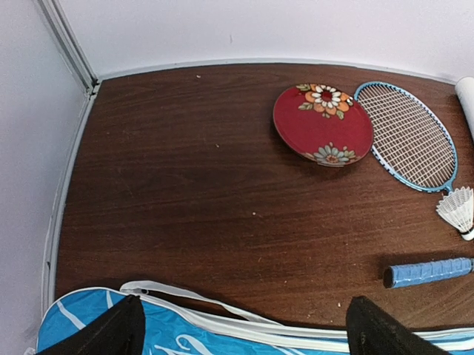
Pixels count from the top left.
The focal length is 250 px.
### Considering only the image's vertical axis, to reach the small red round dish at 320,121, which way does the shuttlecock need to move?
Up.

### Relative position in the image: is the shuttlecock right or left of the small red round dish at 320,121?
Right.

### gripper goes 0.067 meters forward, fingertips past the shuttlecock?
Nope.

### Would the gripper's fingertips stop short of the small red round dish at 320,121 on a forward move of 0.4 meters?
Nope.

